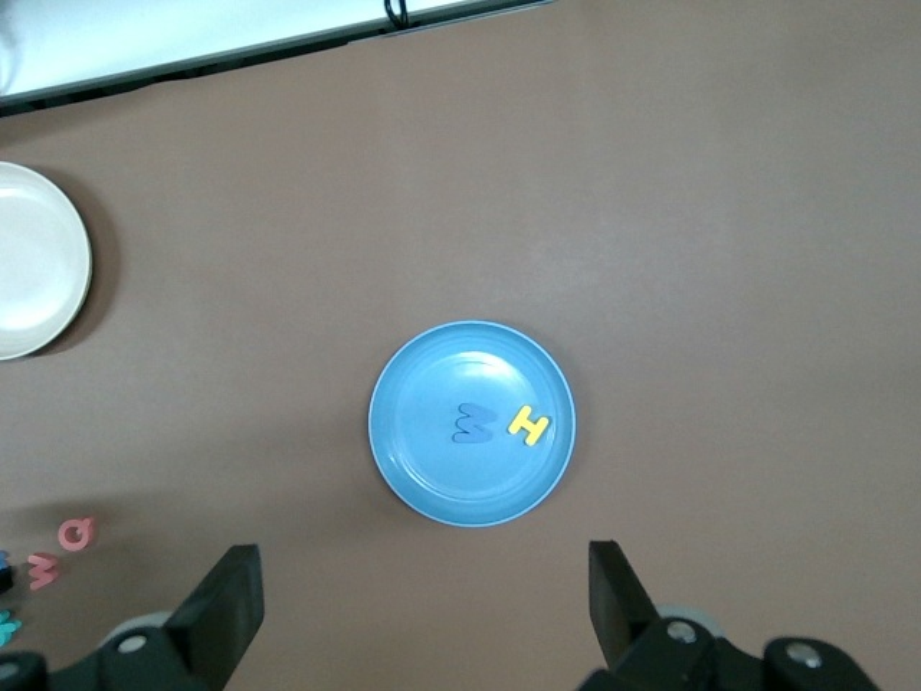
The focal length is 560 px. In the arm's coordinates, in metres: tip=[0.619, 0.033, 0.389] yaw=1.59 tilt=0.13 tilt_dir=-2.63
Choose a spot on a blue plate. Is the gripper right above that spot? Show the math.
Blue plate: at (471, 418)
Where the gripper would land: (473, 407)
Error right in the image ~ -0.002 m
Error up in the image ~ -0.010 m
Image right, in the arm's axes = (cos(yaw), sin(yaw)) = (cos(1.59), sin(1.59)) = (-0.019, 1.000)
Image up, in the arm's axes = (-sin(yaw), cos(yaw)) = (-1.000, -0.019)
Move = error right * image right + error up * image up = -0.002 * (-0.019, 1.000) + (-0.010) * (-1.000, -0.019) = (0.010, -0.002) m
Goal = tip + move = (0.619, 0.033) + (0.010, -0.002) = (0.629, 0.031) m
Distance to move = sqrt(0.010**2 + (-0.002)**2) = 0.010 m
Lined up (within 0.02 m)? 0.010 < 0.02, so yes
